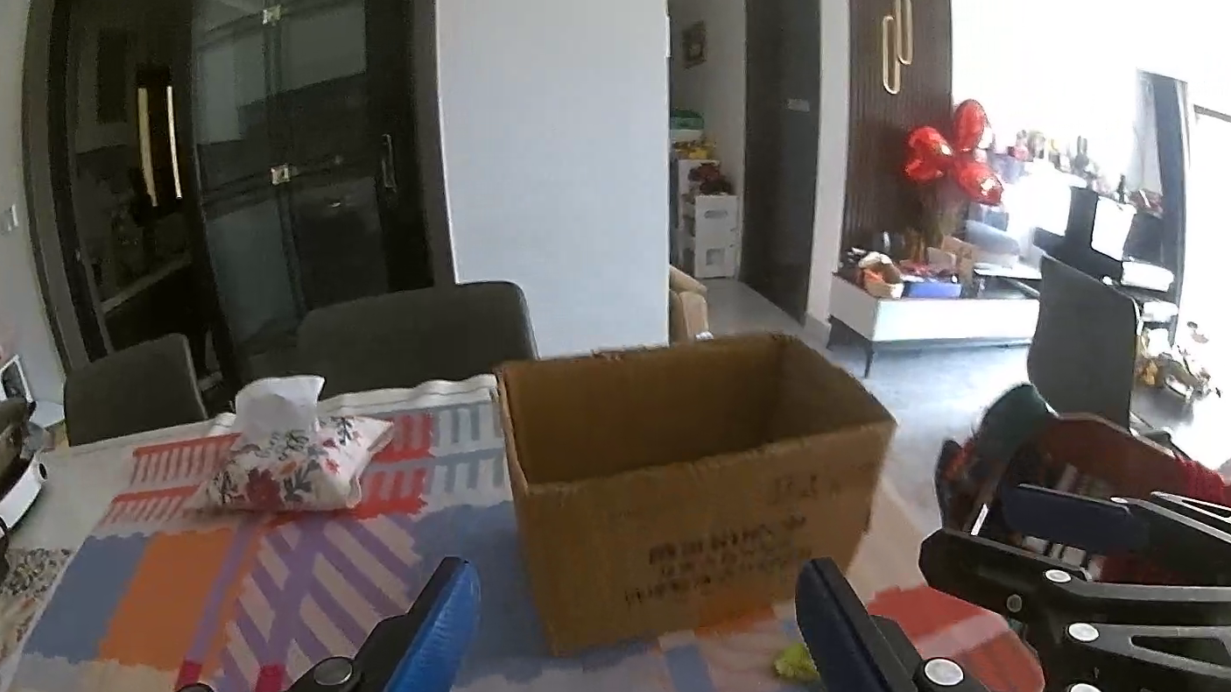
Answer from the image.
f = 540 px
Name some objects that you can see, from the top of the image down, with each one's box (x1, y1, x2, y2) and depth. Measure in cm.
red balloon: [952, 99, 988, 154], 198.9 cm
red balloon: [904, 126, 954, 182], 203.1 cm
red balloon: [949, 155, 1003, 206], 195.2 cm
dark chair: [296, 282, 536, 398], 73.3 cm
brown cardboard box: [499, 335, 895, 654], 27.3 cm
floral tissue box: [200, 416, 393, 511], 43.6 cm

